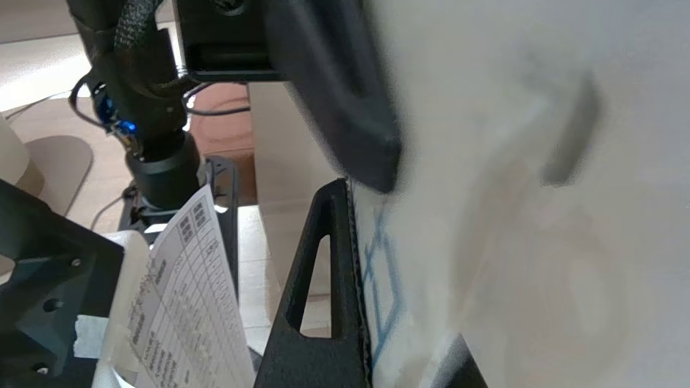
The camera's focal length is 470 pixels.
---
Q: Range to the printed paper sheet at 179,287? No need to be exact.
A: 10 inches.
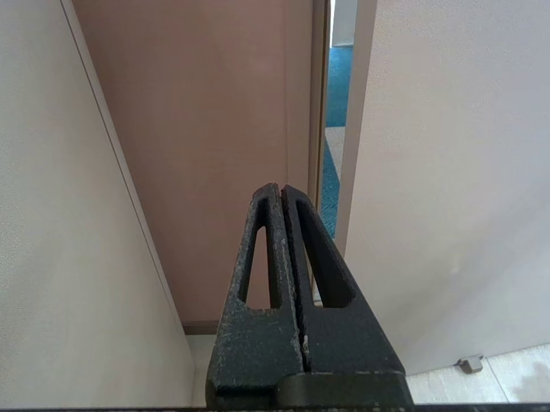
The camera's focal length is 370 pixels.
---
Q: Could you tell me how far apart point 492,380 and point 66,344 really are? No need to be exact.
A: 33 inches.
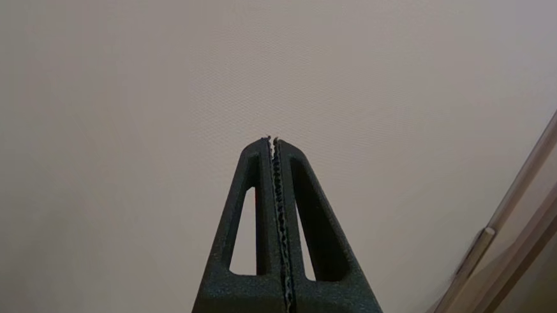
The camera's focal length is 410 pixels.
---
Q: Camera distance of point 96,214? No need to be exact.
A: 16 inches.
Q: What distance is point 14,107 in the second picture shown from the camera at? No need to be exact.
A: 13 inches.
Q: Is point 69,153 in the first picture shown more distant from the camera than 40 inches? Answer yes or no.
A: Yes.
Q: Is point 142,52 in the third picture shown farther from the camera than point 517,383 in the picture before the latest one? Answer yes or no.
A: No.
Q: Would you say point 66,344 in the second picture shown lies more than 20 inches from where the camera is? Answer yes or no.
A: No.
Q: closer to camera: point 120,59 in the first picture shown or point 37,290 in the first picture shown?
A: Point 37,290 in the first picture shown.
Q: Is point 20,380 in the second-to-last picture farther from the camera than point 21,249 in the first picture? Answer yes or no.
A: Yes.
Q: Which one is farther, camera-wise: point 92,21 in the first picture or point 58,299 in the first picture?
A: Point 92,21 in the first picture.
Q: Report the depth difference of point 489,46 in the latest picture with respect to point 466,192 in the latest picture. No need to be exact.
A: -5 inches.
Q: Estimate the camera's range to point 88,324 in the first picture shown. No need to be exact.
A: 7 inches.
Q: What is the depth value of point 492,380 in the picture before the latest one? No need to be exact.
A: 33 inches.
